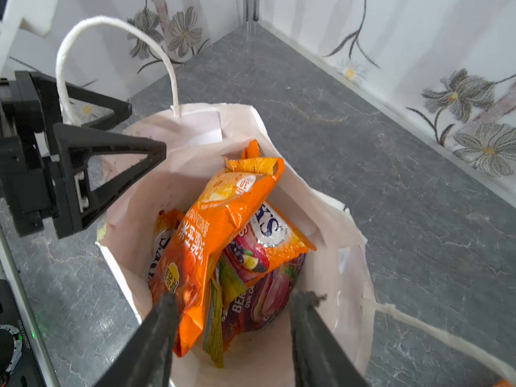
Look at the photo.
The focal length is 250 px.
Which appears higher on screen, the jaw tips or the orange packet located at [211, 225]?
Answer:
the orange packet located at [211, 225]
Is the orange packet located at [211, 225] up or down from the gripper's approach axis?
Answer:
down
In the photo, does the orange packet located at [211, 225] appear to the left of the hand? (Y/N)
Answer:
Y
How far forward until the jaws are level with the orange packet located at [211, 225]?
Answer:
approximately 10.0 centimetres
